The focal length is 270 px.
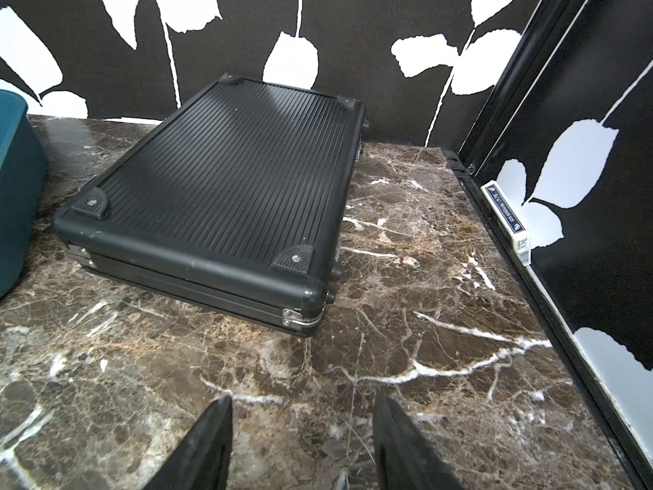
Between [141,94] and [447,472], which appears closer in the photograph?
[447,472]

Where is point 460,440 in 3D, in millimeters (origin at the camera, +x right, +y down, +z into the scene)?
(90, 124, 194)

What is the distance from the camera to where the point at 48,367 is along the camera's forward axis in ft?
0.56

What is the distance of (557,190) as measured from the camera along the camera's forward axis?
35.9 cm

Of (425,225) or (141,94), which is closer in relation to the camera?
(425,225)

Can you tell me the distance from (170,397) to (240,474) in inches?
2.59

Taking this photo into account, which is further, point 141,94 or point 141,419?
point 141,94

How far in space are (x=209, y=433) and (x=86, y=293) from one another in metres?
0.22

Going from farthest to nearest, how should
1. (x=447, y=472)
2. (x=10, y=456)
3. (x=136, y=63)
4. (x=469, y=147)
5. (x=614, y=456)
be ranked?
(x=469, y=147) → (x=136, y=63) → (x=614, y=456) → (x=10, y=456) → (x=447, y=472)

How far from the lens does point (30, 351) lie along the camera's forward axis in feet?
0.57

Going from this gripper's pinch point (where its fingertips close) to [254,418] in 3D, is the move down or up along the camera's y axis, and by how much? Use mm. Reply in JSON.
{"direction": "down", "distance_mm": 56}

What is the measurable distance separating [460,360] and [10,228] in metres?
0.37

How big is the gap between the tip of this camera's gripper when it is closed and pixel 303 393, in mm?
110

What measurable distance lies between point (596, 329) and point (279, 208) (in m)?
0.34

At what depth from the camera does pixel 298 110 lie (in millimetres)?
331

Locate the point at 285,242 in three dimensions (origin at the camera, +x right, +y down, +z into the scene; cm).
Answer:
(-3.0, -0.1, 19.7)

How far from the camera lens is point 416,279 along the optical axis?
0.909ft

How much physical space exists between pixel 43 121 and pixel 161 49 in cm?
18.8

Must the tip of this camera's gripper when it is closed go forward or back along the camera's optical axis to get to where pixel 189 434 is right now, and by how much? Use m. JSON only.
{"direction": "back", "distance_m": 0.023}

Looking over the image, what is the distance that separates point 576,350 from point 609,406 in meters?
0.04

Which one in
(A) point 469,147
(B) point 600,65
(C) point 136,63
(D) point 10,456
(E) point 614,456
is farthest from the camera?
(A) point 469,147

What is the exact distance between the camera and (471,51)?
1.292 feet

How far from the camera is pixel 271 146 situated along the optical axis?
27.4 cm

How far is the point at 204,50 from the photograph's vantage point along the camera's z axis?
0.36 m

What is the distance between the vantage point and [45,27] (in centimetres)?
32.3

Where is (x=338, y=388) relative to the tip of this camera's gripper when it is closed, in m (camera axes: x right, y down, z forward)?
(0.017, 0.045, 0.107)

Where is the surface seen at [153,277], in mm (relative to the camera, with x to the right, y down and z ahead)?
(-131, 23, 194)
